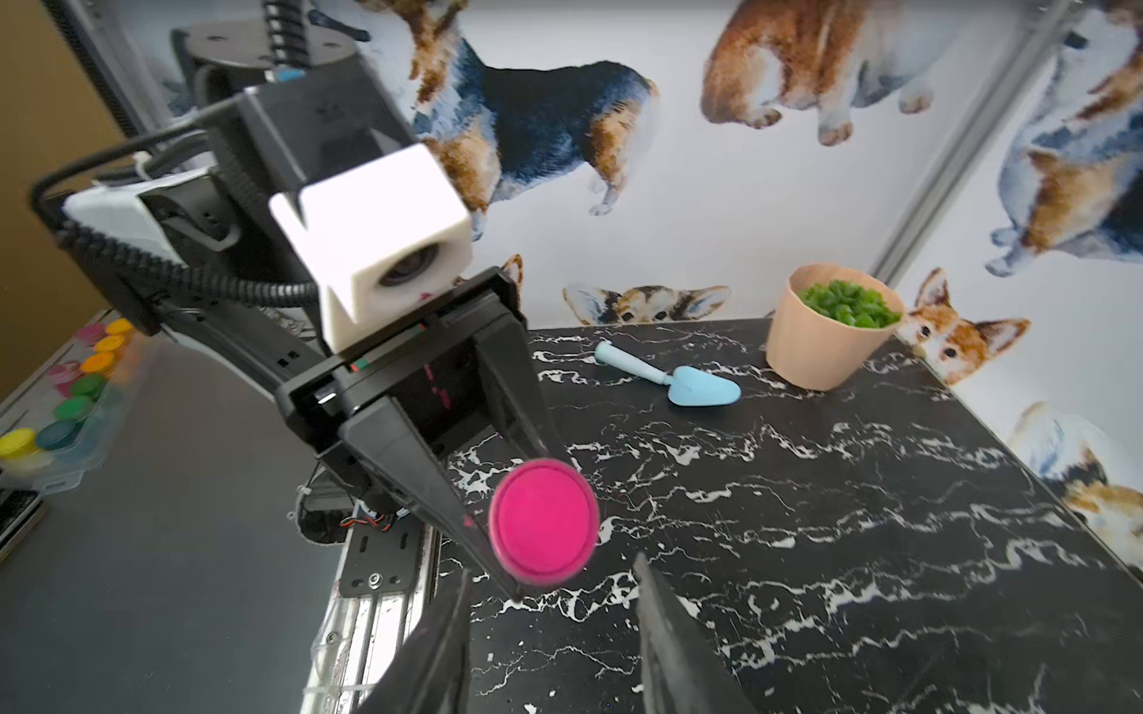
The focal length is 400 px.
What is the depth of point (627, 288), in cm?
66.4
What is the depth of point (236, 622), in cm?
36.3
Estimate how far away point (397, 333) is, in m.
0.155
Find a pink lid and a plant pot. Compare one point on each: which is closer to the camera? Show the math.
Pink lid: at (545, 509), depth ≈ 11.1 cm
Plant pot: at (815, 350), depth ≈ 50.4 cm
Depths: 11.1 < 50.4
Closer to the camera: pink lid
